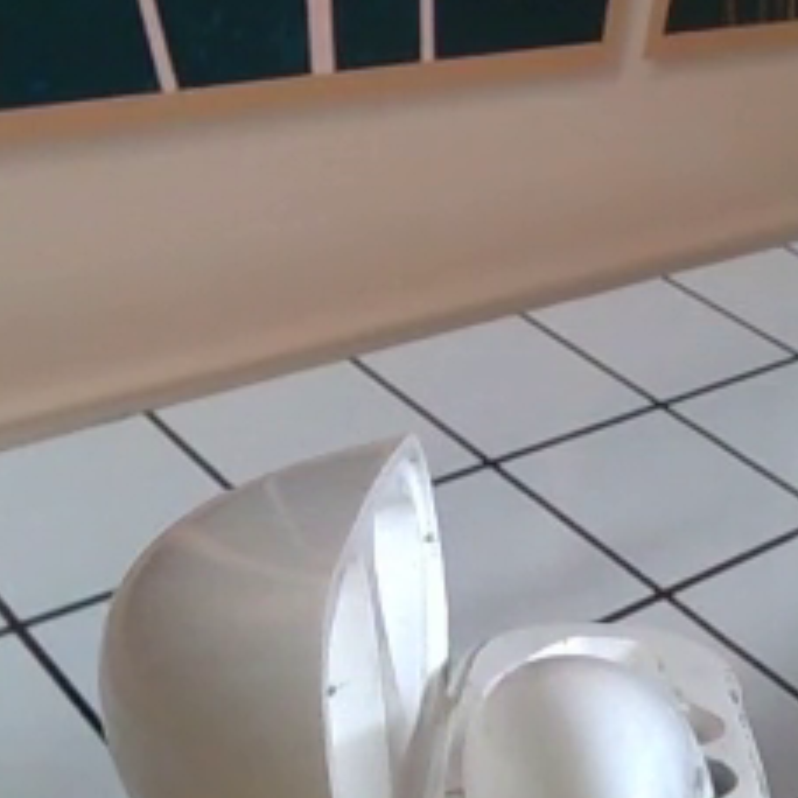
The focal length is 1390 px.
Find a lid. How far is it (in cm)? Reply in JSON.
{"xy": [271, 656], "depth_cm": 8.8}
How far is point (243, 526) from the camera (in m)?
0.096
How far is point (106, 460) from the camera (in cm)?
52.5
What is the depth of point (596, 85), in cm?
69.1
